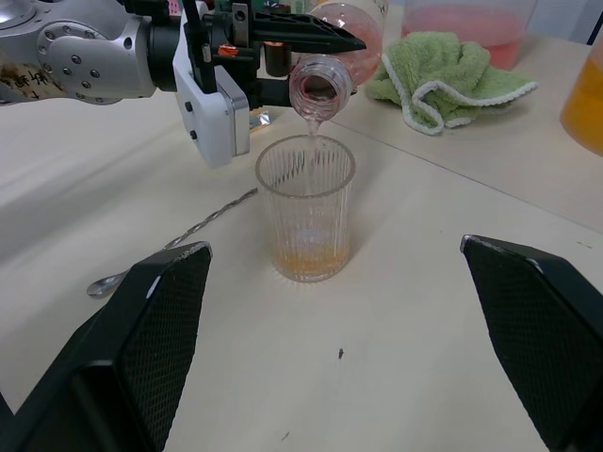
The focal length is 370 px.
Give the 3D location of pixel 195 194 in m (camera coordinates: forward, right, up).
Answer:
(0.365, -0.105, 0.029)

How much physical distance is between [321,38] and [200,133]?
9.9 cm

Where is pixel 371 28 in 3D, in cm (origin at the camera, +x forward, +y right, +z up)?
(26.6, 5.1, 14.2)

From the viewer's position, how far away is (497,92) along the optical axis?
15.97 inches

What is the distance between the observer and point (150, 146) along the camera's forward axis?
0.422 meters

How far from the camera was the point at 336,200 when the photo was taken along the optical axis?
0.770ft

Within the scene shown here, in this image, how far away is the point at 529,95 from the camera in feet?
1.505

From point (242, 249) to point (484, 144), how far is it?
0.286m

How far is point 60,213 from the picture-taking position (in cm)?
35.1

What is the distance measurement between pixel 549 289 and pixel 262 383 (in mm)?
208

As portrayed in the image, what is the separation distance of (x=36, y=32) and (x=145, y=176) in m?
0.178

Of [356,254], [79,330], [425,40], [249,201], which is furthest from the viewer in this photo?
[425,40]

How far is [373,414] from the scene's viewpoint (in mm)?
225

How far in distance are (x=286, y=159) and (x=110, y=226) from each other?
186mm

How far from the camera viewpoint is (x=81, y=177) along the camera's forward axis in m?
0.387

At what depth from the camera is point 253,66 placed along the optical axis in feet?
0.773

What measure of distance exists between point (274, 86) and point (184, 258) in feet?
0.723

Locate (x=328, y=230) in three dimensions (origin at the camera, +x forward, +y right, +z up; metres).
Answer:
(0.254, 0.018, -0.005)

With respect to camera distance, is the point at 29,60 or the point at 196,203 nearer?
the point at 29,60

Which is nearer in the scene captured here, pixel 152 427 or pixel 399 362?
pixel 152 427

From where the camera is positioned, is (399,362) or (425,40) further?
(425,40)

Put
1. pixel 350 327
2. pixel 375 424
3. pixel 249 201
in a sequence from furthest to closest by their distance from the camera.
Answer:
pixel 249 201
pixel 350 327
pixel 375 424

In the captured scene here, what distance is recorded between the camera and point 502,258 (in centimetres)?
8.4
